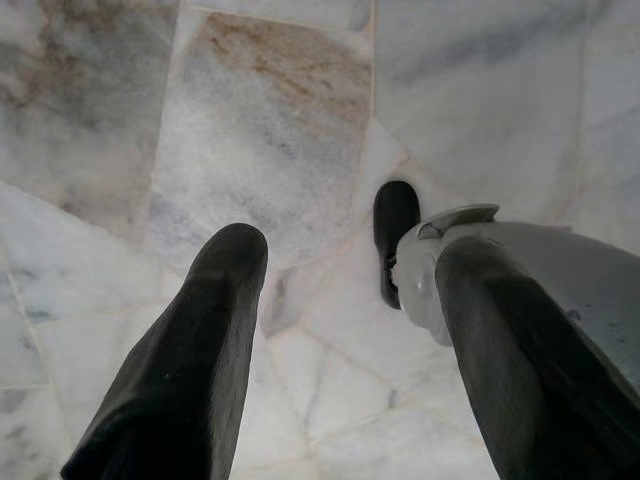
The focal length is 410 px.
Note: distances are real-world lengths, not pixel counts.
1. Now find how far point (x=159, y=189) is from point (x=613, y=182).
~708 mm.
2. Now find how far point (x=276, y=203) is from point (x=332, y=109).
~167 mm.
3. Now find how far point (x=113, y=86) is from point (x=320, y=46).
~326 mm.
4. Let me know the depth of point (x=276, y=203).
~640 mm.
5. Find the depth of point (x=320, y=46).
~607 mm.
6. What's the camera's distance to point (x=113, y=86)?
~630 mm.
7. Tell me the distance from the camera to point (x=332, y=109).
~617 mm.
